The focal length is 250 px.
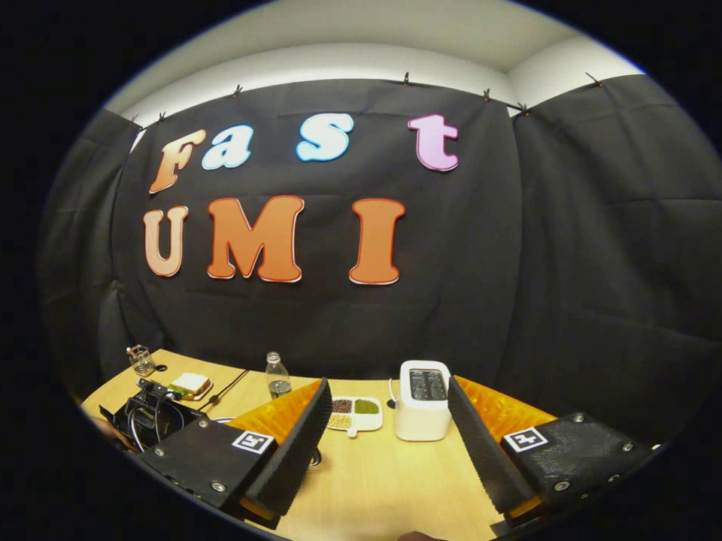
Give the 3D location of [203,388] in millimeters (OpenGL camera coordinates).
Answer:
(-493, -391, -526)

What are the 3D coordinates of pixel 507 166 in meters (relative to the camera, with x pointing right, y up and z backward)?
(0.546, 0.464, -0.716)

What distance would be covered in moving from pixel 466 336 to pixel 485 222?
0.480 metres

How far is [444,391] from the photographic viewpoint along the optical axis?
0.431 metres

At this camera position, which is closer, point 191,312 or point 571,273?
point 571,273

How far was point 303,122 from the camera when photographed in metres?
0.701

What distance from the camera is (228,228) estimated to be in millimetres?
745

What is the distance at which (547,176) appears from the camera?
0.630m

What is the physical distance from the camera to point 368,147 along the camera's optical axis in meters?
0.713

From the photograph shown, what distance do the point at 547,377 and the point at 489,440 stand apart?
33.34 inches

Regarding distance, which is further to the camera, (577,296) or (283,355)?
(283,355)

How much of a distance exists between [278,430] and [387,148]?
846 millimetres

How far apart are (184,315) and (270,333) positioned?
424 millimetres

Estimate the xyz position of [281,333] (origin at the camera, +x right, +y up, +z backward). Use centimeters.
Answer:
(-28.5, -25.1, -79.1)

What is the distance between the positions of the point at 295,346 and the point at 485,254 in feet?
2.519

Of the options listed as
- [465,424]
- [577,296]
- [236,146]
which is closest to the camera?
[465,424]

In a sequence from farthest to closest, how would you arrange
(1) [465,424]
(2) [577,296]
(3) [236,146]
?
1. (3) [236,146]
2. (2) [577,296]
3. (1) [465,424]

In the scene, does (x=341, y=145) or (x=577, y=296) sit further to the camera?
(x=341, y=145)

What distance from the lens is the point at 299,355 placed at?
798 mm

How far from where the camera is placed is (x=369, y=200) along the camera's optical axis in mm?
735

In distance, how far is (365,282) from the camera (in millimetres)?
779

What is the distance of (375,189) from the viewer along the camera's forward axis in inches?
28.95

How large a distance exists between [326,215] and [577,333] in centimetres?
92.0
